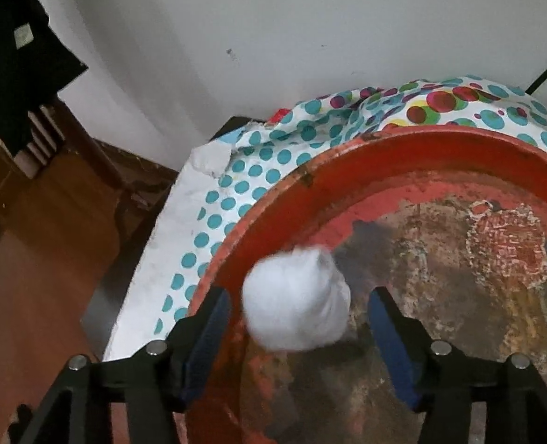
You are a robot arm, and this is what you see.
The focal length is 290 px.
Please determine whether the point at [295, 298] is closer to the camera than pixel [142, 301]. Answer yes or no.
yes

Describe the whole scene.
A worn reddish-brown tray with a raised rim rests on a white cloth patterned with teal and multicoloured dots, beside a pale wall. A blurry white object lies in the tray near two dark gripper fingers. A brown floor and some dark furniture can be seen on the left.

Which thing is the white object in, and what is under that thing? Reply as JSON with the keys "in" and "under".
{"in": "worn reddish-brown tray", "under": "white cloth with coloured dots"}

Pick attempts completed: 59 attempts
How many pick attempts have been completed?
59 attempts have been completed.

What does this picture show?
A blurry, rounded white object sits in a worn reddish-brown tray, with dark gripper fingers reaching in from the bottom of the view.

